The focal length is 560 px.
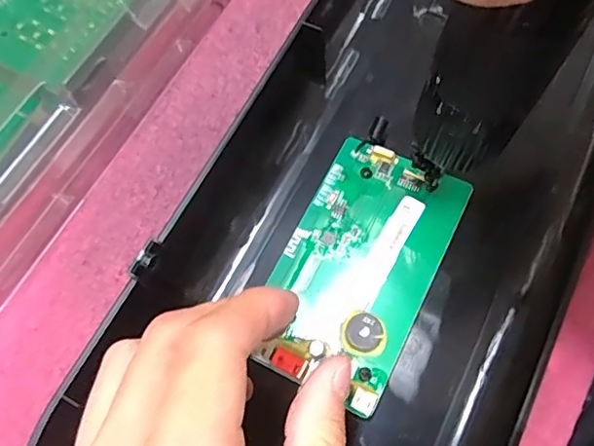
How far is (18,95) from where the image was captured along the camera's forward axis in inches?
10.04

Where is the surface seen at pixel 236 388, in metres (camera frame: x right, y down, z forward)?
(-0.015, 0.041, 0.139)

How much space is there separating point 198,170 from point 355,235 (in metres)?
0.082

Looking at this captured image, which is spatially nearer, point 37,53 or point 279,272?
point 279,272

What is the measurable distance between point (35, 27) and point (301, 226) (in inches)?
6.43

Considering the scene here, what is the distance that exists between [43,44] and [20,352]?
143 millimetres

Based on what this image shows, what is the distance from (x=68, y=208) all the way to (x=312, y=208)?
0.114 metres

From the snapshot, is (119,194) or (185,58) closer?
(119,194)

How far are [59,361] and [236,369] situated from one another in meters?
0.124

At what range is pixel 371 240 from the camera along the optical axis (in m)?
0.237

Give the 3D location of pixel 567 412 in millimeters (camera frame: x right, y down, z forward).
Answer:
(102, 72, 212)

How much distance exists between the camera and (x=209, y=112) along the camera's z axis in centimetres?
27.8

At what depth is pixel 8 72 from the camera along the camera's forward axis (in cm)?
26.0

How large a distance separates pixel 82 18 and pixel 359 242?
0.566 ft

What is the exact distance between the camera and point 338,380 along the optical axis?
0.170 meters

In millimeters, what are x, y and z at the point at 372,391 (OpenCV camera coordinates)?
(28, 63, 208)

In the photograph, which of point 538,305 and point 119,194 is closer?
point 538,305

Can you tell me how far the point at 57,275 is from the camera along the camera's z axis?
0.814 feet

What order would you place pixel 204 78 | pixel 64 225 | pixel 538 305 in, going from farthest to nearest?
pixel 204 78, pixel 64 225, pixel 538 305

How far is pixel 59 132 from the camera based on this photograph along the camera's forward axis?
9.58 inches

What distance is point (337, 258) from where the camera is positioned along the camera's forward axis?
234mm

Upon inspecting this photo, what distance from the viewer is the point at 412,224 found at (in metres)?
0.238

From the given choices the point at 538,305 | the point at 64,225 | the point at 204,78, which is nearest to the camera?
the point at 538,305
